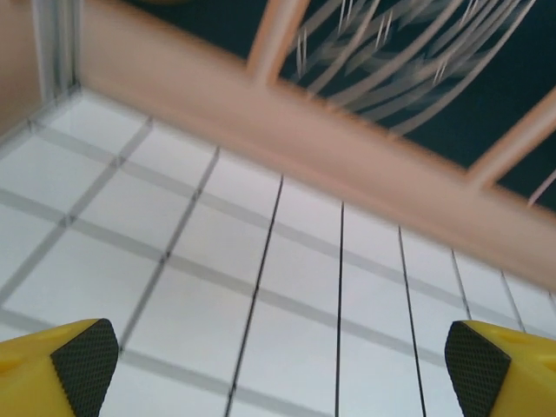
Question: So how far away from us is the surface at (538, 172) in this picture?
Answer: Approximately 18.9 in.

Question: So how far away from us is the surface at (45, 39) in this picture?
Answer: Approximately 16.9 in.

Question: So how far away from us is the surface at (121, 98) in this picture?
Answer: Approximately 19.2 in.

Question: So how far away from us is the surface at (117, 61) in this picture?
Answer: Approximately 18.6 in.

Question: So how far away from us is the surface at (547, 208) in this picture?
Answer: Approximately 20.3 in.

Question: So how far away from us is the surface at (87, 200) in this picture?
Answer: Approximately 14.0 in.

